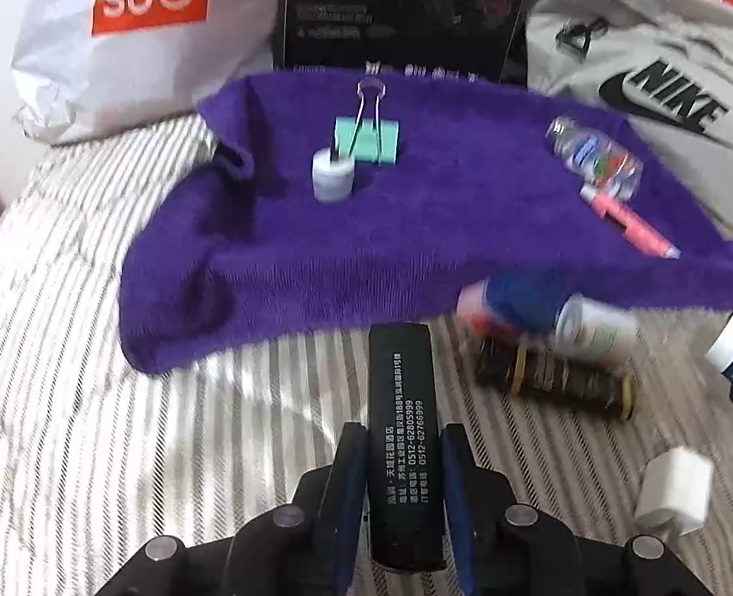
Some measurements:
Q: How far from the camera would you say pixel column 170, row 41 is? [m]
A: 0.235
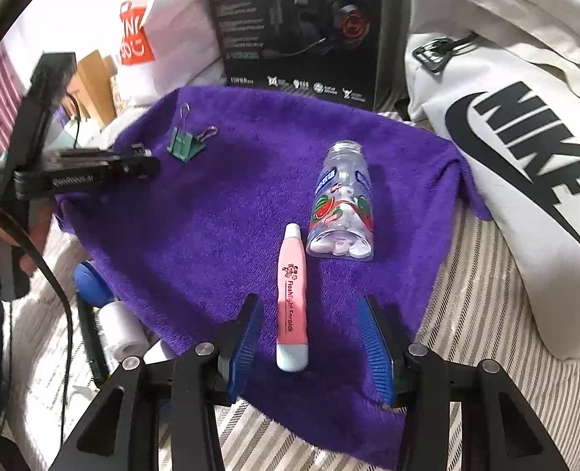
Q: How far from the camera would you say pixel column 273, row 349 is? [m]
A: 0.129
